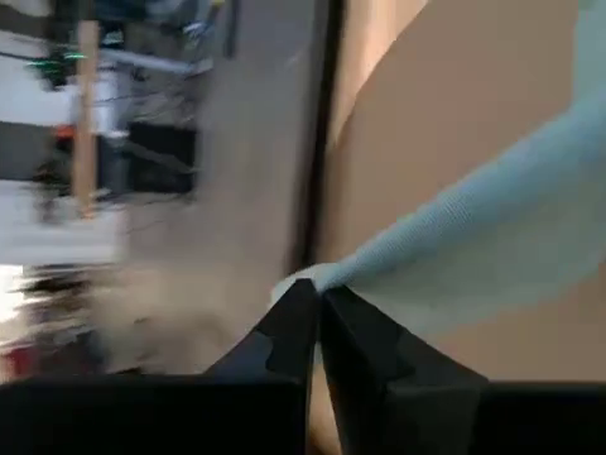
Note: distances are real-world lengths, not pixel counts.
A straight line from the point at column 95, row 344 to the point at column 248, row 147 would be 2.9 m long.
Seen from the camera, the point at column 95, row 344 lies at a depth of 3.9 m.
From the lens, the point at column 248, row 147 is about 2.3 m away.
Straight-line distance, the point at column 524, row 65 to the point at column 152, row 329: 4.1 m.
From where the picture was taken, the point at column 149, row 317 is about 4.0 m away.
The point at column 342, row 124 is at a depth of 0.4 m.
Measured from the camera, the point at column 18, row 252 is 3.8 m away.
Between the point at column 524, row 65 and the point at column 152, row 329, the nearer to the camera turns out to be the point at column 524, row 65.
